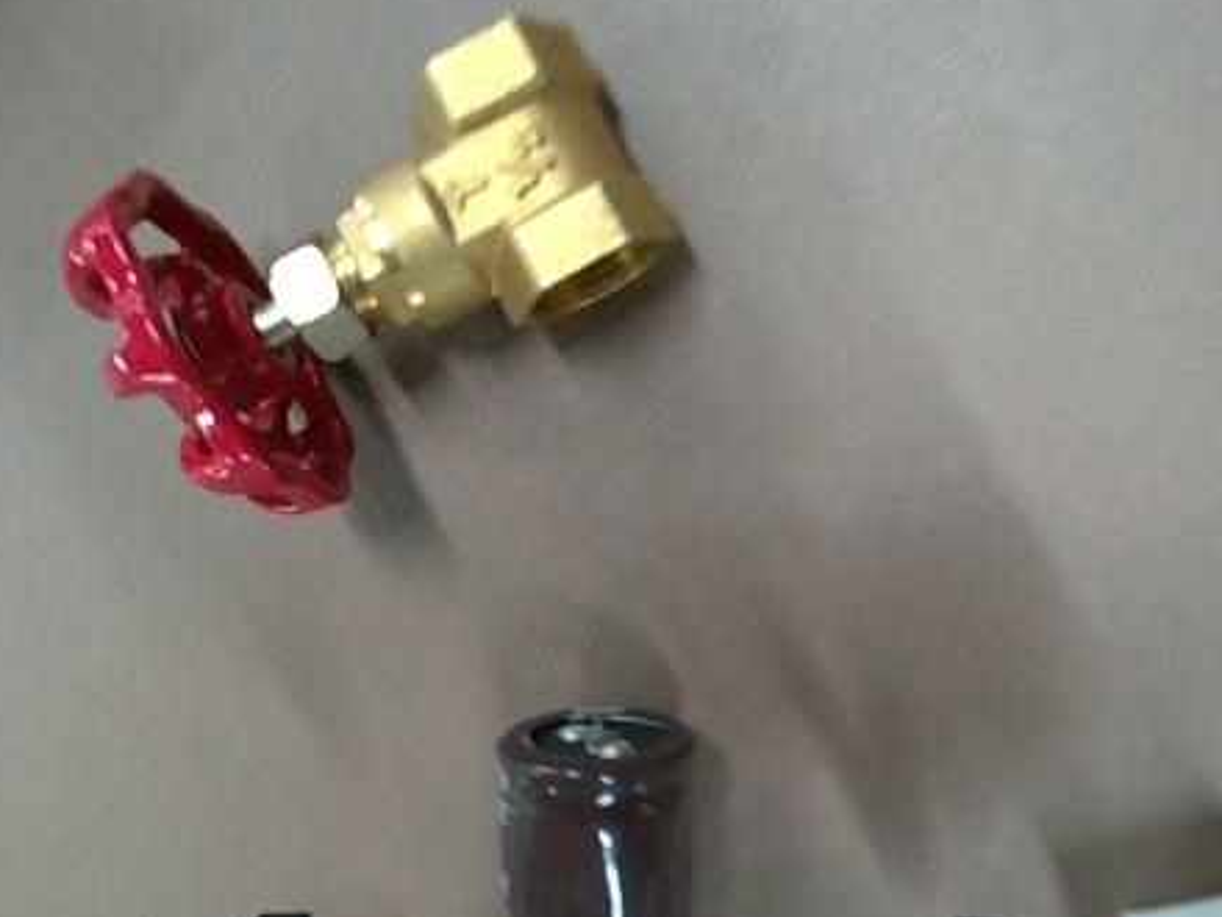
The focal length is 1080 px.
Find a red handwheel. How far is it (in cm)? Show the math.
Location: (268, 434)
Endpoints: (97, 203), (307, 510)
Apparent size = sqrt((307 - 97)**2 + (510 - 203)**2) = 372 px
Physical size ~ 4.7 cm
Depth = focal length * physical size / apparent size = 1080 * 4.7 / 372 = 13.6 cm
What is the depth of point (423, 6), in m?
0.165
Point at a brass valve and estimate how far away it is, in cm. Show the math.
Location: (520, 204)
Endpoints: (254, 321), (612, 126)
Apparent size = sqrt((612 - 254)**2 + (321 - 126)**2) = 408 px
Physical size ~ 5.7 cm
Depth = focal length * physical size / apparent size = 1080 * 5.7 / 408 = 15.1 cm
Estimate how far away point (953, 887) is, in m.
0.170
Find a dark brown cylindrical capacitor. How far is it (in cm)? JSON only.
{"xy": [595, 787], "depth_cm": 15.6}
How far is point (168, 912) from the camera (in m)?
0.213
